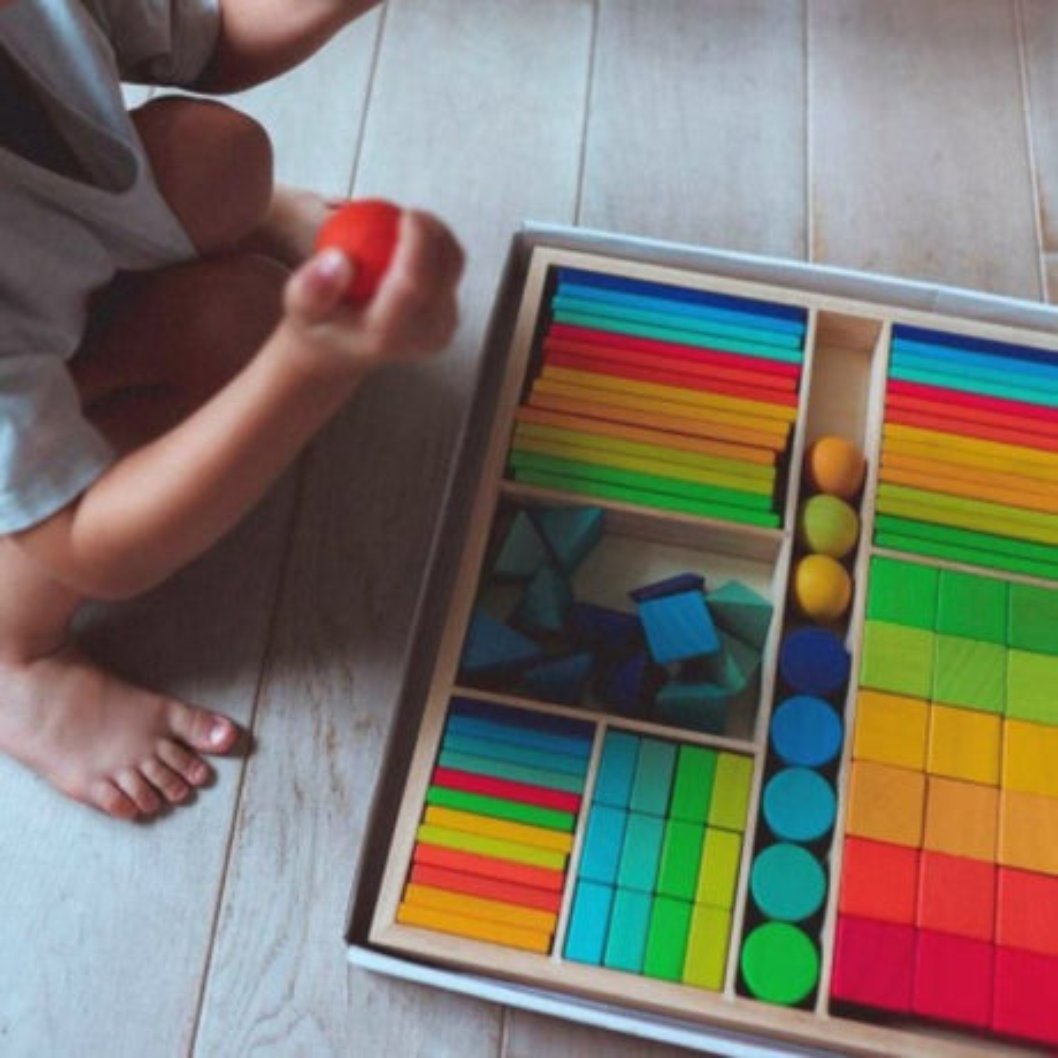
Which is more close to camera, the green block @ (707,948) or the red ball held in hand @ (362,242)? Answer: The red ball held in hand.
Depth estimate for the point at (711,750), please. Give it in centimetres. A rough figure will do. Answer: 97 cm.
Estimate the distance that separates the teal block @ (629,930) and the point at (215,150). Give it in centimetres. A rough figure will do. Answer: 43 cm.
Range to the teal block @ (629,930) (centimetres)? A rough figure will do. Answer: 93 cm.
